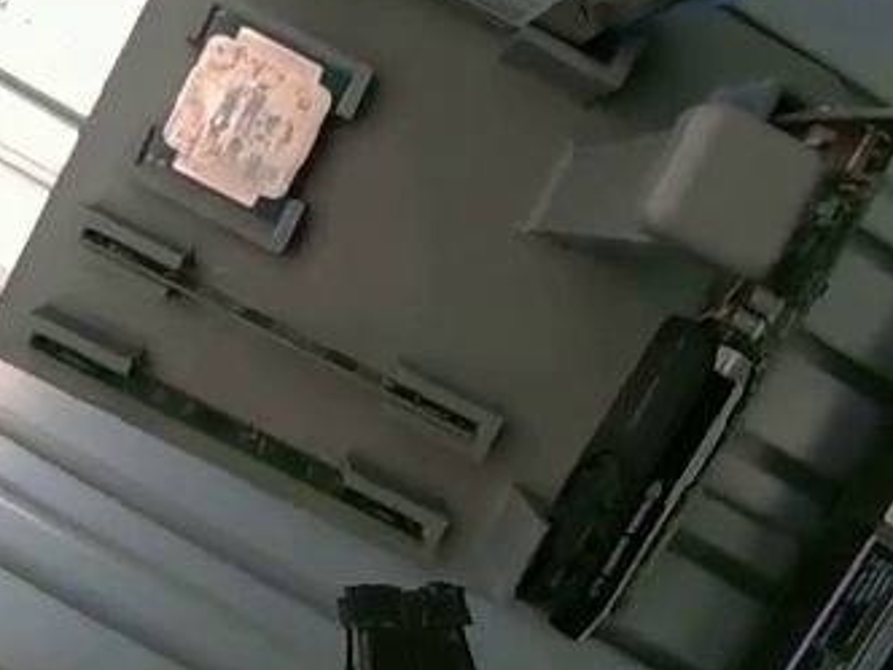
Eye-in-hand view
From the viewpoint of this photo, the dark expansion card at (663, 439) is 11 inches away.
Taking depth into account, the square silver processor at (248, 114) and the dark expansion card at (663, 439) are 6 inches apart.
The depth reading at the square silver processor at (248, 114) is 13 inches.
